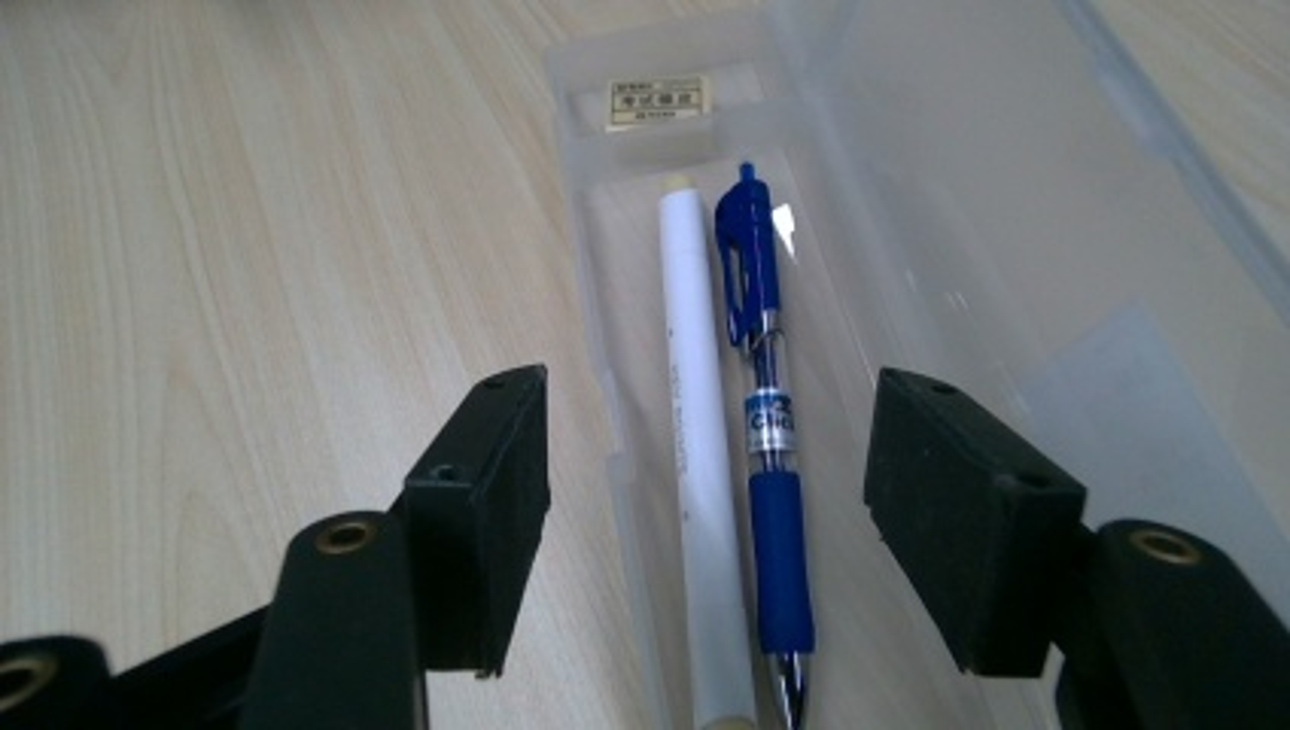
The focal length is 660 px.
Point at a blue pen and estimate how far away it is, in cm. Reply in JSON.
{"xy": [768, 442], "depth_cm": 15.5}
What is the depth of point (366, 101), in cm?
23.4
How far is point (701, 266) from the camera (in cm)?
17.9
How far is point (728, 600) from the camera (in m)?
0.142
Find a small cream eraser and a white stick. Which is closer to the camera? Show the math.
Small cream eraser: pixel (658, 101), depth ≈ 20.4 cm
White stick: pixel (698, 457), depth ≈ 15.6 cm
Compare the depths: 15.6 < 20.4
Closer to the camera: white stick
